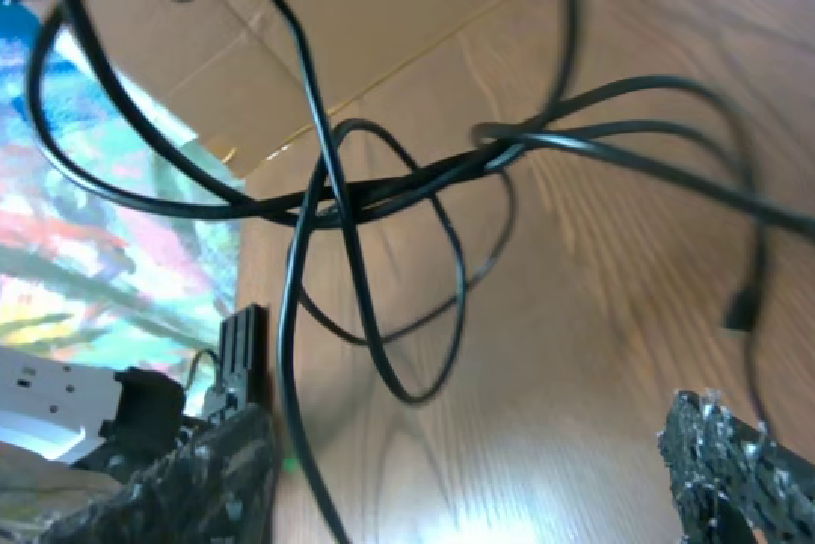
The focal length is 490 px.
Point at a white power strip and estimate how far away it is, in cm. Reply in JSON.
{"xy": [39, 401], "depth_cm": 36.1}
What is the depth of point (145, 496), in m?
0.062
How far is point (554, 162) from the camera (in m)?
0.541
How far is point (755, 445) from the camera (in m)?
0.071
